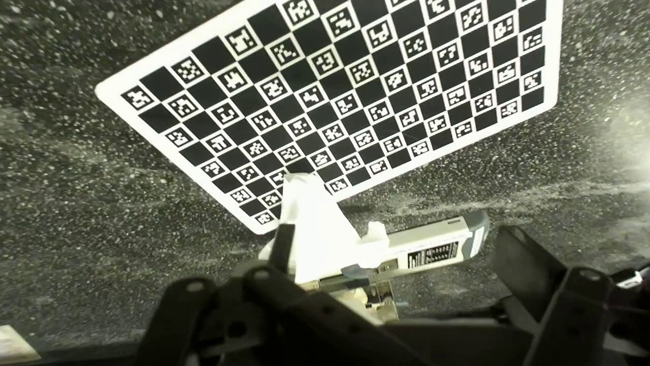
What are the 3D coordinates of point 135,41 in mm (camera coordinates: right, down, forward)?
(-115, -86, 224)

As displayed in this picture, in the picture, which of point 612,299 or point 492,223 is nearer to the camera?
point 612,299

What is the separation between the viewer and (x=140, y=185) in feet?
1.03

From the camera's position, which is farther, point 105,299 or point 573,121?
point 105,299

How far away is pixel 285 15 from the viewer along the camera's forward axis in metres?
0.22

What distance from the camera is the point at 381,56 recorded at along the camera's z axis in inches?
10.10

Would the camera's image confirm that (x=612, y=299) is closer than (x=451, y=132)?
Yes

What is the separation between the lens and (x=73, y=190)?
0.30m

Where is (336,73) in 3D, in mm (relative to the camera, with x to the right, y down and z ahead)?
(7, -78, 259)

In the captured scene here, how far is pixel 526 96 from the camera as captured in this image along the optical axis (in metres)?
0.31

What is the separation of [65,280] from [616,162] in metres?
0.61

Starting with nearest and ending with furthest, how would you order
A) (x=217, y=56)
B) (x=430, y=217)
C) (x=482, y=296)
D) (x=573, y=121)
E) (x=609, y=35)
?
(x=217, y=56), (x=609, y=35), (x=573, y=121), (x=430, y=217), (x=482, y=296)

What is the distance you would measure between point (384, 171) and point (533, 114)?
0.461 ft

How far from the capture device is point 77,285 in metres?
0.41

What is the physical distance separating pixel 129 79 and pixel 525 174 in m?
0.38

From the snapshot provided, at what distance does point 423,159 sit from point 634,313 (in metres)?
0.24

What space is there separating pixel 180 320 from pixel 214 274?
1.214ft

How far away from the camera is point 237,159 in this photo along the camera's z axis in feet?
0.98

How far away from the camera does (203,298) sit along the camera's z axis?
0.333 feet

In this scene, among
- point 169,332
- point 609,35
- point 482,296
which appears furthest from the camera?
point 482,296

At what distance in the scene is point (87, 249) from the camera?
0.37 meters

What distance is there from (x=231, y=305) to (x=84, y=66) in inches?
7.94

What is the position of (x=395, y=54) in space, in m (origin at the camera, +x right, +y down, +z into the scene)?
(0.048, -0.090, 0.257)
